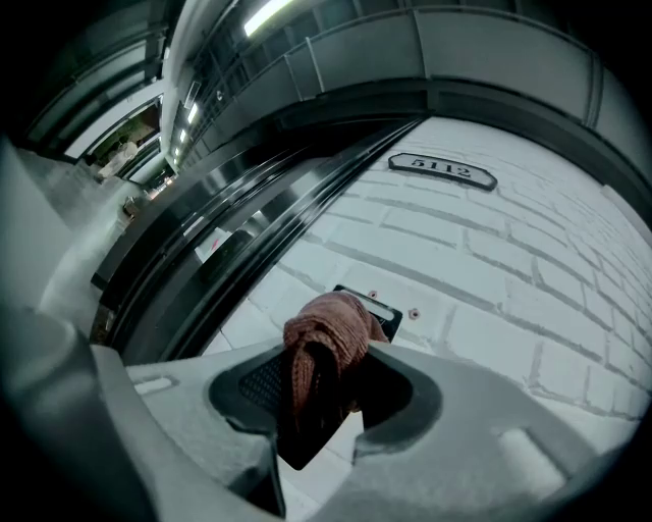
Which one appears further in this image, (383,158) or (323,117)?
(323,117)

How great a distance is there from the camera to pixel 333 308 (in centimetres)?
9.1

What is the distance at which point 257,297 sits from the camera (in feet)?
0.665

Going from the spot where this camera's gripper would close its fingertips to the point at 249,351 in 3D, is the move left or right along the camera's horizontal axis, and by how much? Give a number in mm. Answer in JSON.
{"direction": "left", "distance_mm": 38}

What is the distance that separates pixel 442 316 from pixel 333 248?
0.161 metres

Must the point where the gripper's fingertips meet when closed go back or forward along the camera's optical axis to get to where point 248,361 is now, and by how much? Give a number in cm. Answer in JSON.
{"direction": "back", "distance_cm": 4.3}

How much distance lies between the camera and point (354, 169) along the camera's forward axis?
32.6 cm

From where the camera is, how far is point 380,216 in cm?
23.8

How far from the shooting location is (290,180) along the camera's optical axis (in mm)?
953

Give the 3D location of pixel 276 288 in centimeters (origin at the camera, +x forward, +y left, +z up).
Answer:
(20.4, 7.1, -3.7)

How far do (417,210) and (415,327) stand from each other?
18.6cm

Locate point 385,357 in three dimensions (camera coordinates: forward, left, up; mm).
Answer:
(73, -31, -52)

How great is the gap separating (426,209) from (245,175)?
130.0 centimetres

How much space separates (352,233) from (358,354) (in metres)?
0.179

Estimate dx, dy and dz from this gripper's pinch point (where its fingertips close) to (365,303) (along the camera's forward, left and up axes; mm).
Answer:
(32, -42, 14)

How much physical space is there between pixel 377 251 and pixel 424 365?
6.13 inches

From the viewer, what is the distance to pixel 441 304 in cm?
13.9

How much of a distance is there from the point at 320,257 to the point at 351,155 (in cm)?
29.9

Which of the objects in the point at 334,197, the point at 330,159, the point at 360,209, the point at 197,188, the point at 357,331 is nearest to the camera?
the point at 357,331

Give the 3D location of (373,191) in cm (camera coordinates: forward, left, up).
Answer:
(28.7, -9.1, 14.0)

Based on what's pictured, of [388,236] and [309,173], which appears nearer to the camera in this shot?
[388,236]

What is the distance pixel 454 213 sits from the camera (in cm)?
20.4

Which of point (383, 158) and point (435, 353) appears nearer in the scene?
point (435, 353)

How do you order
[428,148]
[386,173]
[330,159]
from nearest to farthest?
[386,173] → [330,159] → [428,148]

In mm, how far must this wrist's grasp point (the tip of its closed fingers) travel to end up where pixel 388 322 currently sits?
61

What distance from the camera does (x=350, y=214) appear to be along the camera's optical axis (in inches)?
10.16

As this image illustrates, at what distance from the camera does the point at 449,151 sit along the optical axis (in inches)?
14.22
